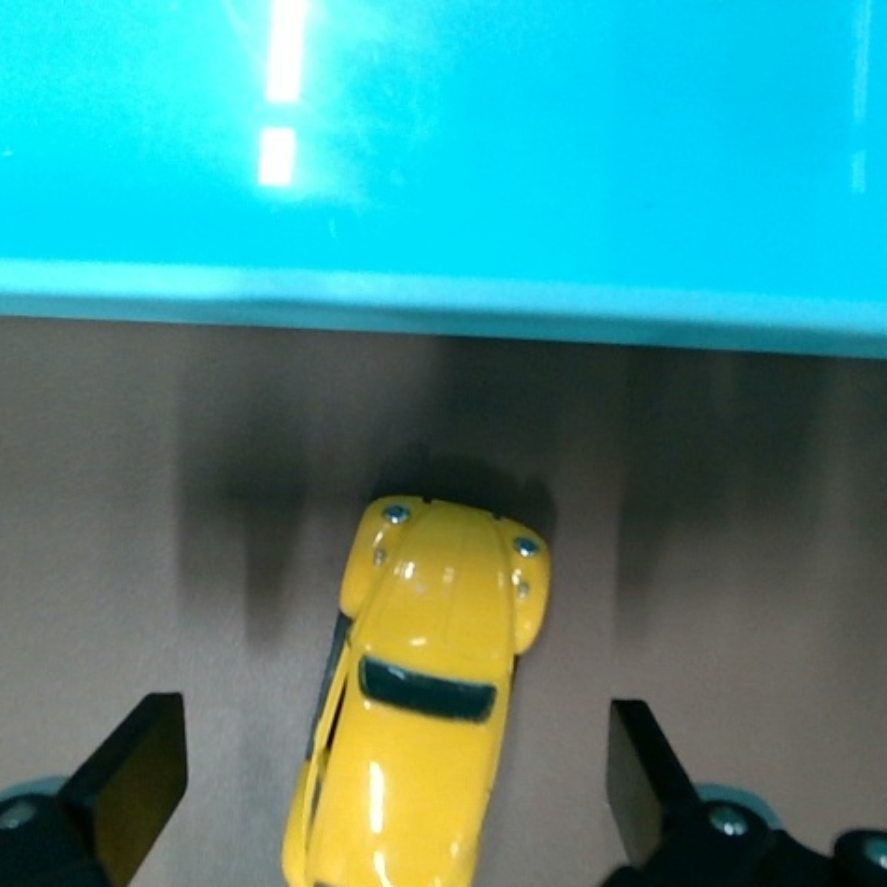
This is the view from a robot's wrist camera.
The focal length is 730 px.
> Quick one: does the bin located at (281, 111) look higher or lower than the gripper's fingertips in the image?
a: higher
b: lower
a
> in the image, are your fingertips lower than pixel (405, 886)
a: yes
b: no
b
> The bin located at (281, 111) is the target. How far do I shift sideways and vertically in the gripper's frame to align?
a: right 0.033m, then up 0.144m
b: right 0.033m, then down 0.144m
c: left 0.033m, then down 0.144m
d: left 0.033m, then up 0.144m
d
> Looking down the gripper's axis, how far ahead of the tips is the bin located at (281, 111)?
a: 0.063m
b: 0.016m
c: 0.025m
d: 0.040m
d
